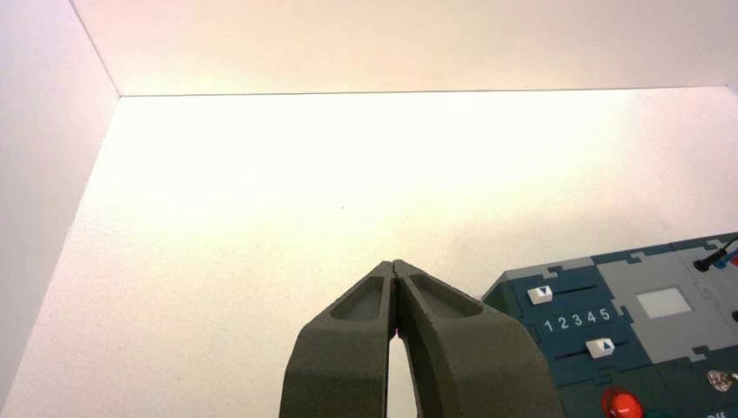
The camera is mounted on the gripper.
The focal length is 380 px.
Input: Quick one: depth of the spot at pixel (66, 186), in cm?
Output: Somewhere near 46.2 cm.
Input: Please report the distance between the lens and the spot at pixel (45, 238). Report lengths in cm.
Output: The spot at pixel (45, 238) sits about 42.1 cm away.
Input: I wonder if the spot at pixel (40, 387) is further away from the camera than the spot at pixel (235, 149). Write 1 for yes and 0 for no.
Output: 0
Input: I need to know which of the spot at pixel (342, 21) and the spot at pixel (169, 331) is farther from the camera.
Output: The spot at pixel (342, 21), by depth.
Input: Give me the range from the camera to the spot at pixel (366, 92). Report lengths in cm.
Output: It's about 65.3 cm away.
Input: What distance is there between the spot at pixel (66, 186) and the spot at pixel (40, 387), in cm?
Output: The distance is about 23.1 cm.
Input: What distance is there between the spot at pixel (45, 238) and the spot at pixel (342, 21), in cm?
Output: About 46.7 cm.
